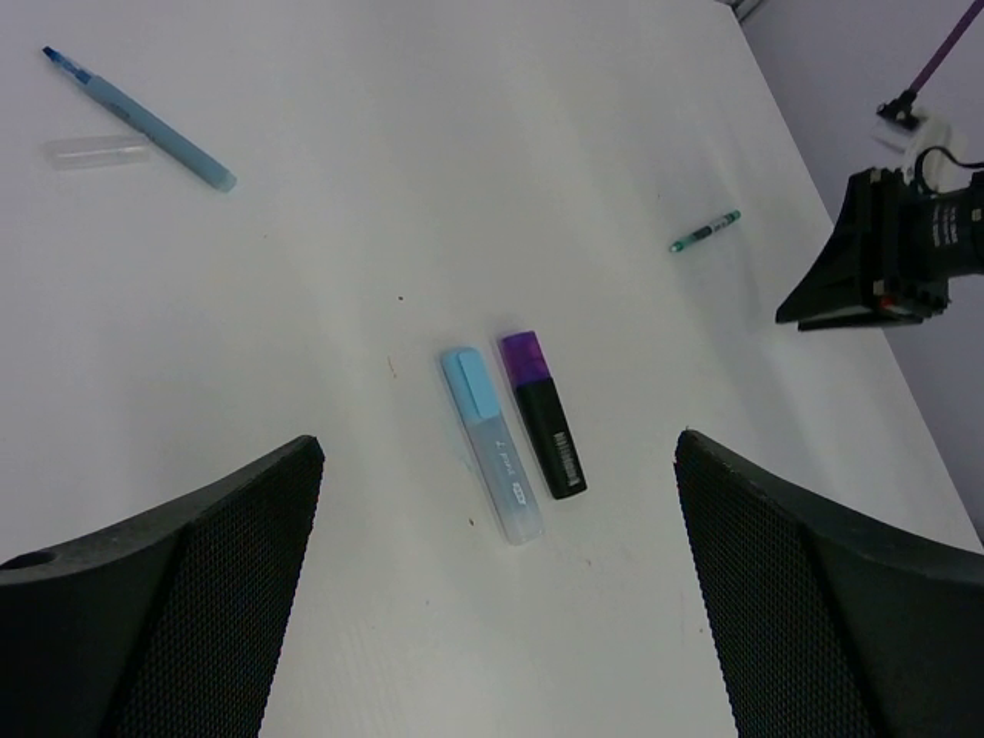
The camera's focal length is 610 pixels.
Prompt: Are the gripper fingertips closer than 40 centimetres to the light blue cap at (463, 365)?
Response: Yes

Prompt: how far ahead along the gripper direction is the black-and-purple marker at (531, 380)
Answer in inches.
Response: 6.0

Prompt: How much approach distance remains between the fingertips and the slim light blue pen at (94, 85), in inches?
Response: 8.9

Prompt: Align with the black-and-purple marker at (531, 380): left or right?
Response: right

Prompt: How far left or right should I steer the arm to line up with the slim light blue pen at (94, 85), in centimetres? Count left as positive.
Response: +20.5

